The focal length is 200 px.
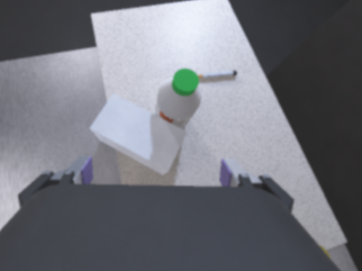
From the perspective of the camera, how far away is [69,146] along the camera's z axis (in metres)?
0.323

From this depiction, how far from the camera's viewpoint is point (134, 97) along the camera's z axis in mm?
362

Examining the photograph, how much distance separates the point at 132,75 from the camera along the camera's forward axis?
14.64 inches

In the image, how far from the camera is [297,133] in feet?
2.637

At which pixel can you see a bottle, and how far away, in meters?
(179, 98), 0.243 meters

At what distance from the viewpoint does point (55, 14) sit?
1.051 meters

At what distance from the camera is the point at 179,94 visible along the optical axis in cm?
23.4

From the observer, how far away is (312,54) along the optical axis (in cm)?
64.6

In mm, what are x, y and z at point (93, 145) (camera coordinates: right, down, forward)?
(-149, 15, 331)

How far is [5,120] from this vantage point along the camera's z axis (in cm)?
31.1

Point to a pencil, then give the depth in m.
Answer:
(218, 75), 0.395 m

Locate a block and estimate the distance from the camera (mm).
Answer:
(138, 134), 271 mm
